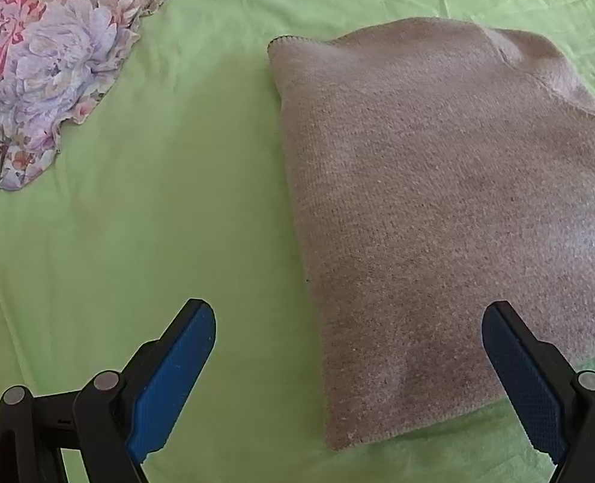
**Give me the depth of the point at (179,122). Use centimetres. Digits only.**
34.5

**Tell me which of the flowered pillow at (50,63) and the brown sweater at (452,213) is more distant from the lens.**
flowered pillow

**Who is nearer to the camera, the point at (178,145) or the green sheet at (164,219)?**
green sheet at (164,219)

